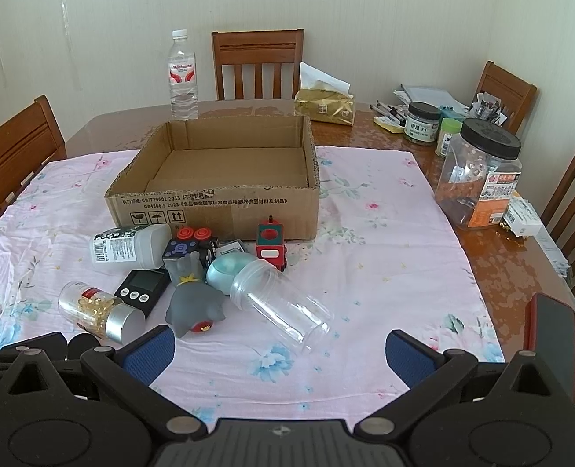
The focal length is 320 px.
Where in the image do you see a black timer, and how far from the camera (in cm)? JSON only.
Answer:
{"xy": [143, 290], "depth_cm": 32.4}

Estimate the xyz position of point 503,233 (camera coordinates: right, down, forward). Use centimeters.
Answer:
(33.0, -0.6, 42.5)

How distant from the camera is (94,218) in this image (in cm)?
42.4

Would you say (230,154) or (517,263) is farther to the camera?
(230,154)

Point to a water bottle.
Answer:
[182, 80]

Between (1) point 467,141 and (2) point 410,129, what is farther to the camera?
(2) point 410,129

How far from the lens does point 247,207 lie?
35.7 centimetres

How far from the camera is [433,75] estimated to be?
4.394 feet

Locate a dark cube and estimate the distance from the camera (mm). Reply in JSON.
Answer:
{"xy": [187, 247], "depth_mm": 332}

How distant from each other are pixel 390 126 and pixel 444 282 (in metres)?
0.440

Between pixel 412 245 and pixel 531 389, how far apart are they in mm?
346

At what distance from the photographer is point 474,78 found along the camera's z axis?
132.2 cm

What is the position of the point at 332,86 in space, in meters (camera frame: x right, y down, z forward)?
(0.094, -0.308, 0.635)

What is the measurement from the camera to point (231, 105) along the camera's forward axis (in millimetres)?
778

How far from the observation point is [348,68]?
1338 millimetres

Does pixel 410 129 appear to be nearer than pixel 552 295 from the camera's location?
No

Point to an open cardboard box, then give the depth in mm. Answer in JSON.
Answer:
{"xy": [213, 208], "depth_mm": 355}

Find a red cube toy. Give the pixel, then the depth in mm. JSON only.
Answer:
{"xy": [271, 245], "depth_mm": 325}

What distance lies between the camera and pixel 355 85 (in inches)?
54.85

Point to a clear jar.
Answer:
(281,300)

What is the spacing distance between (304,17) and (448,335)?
1355 millimetres

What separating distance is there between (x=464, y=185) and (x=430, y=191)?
87mm

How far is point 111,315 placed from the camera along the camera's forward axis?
0.852 ft
